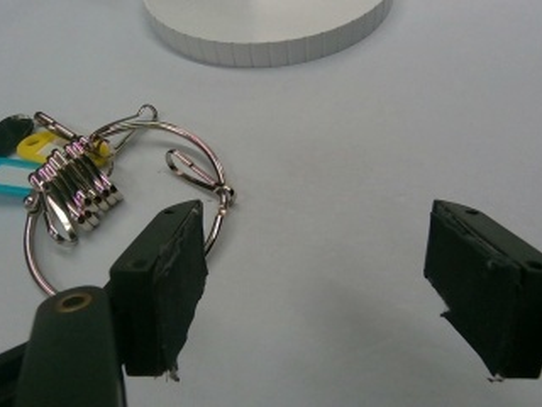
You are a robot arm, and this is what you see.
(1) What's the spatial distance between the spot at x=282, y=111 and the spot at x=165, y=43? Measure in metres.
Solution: Roughly 0.098 metres in a straight line.
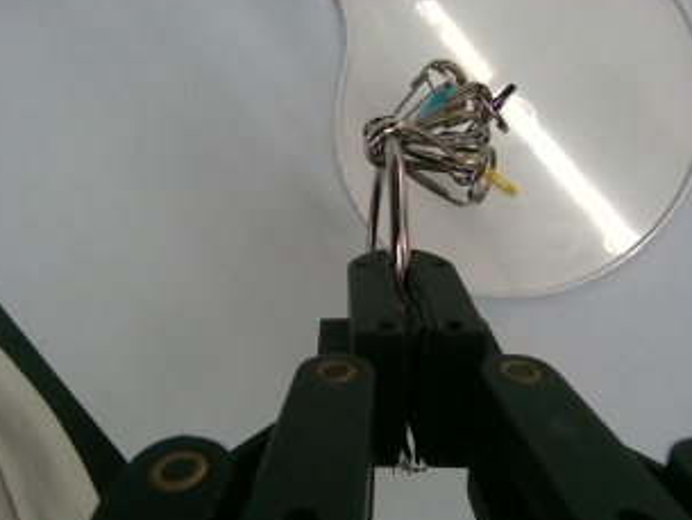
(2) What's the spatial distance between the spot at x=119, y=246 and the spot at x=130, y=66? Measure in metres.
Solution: Roughly 0.101 metres in a straight line.
